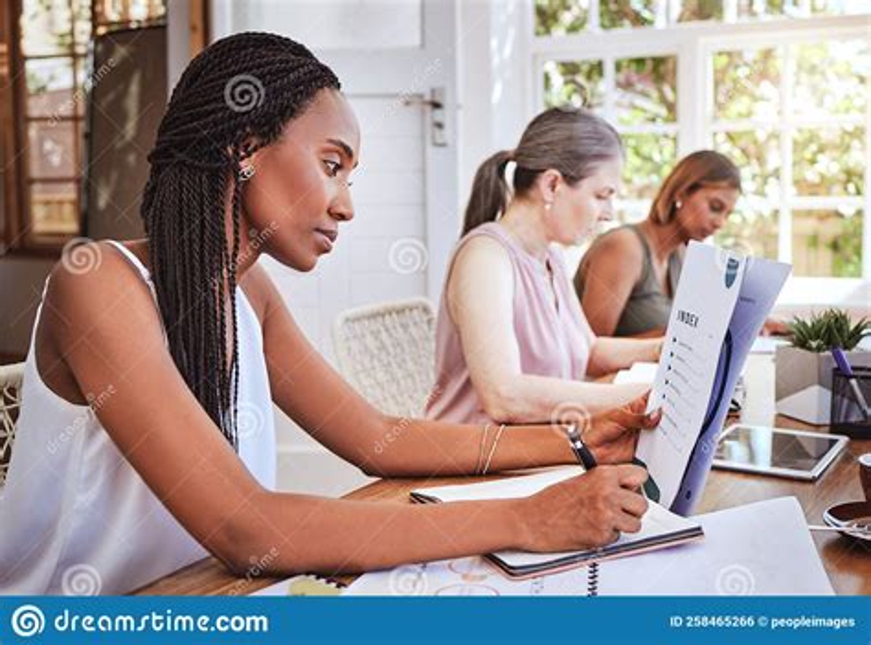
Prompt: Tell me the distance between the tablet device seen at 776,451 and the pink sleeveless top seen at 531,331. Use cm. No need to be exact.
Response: 76 centimetres

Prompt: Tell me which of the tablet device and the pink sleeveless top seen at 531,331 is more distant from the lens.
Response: The pink sleeveless top

